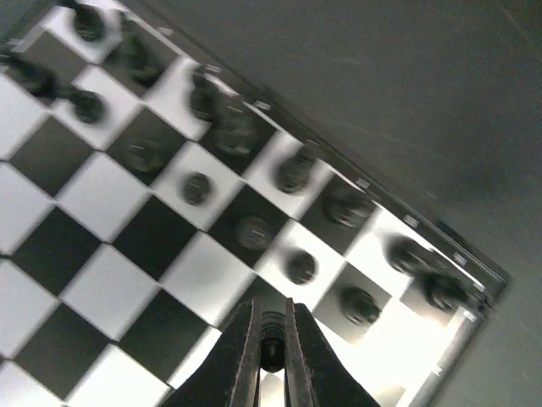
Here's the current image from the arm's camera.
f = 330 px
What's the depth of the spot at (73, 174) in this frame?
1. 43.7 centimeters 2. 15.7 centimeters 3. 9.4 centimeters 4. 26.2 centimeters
2. 15.7 centimeters
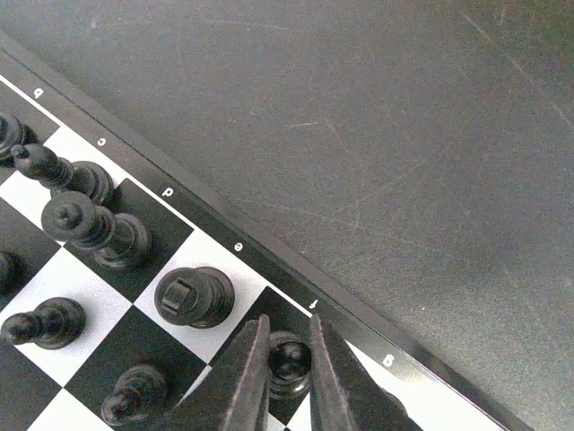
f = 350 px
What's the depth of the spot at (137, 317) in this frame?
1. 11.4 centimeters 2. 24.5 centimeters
1. 11.4 centimeters
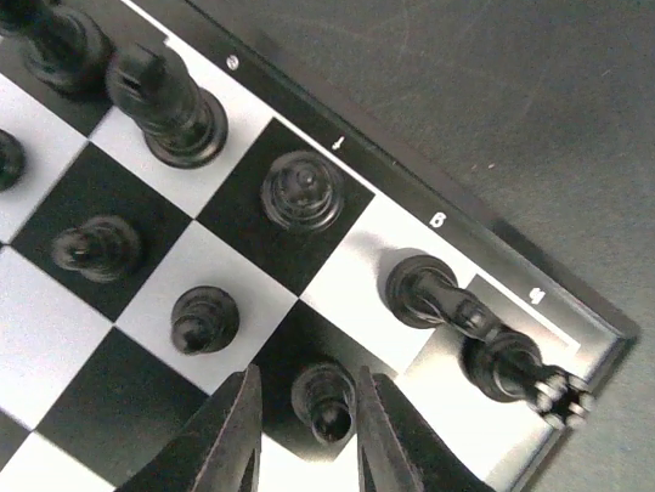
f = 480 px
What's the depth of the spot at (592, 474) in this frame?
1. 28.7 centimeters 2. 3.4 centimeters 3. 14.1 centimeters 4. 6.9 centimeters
3. 14.1 centimeters
